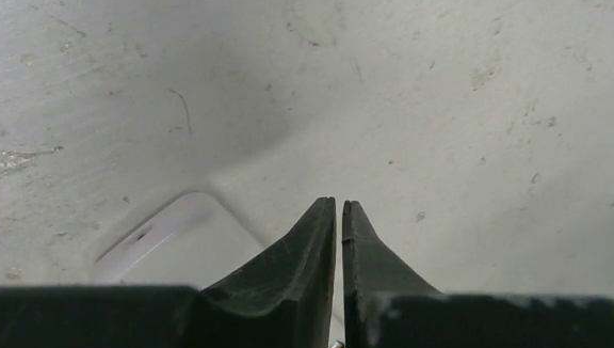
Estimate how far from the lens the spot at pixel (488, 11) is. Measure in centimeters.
It's about 19.3 cm away.

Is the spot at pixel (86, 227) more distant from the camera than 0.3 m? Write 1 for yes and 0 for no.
0

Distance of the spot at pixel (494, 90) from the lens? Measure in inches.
Close to 8.4 in.

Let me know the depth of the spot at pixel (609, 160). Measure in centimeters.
The depth is 27.1 cm.

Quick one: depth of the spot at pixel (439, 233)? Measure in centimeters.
Roughly 24.1 cm from the viewpoint.

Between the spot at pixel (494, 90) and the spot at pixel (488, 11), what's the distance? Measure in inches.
That's roughly 1.5 in.

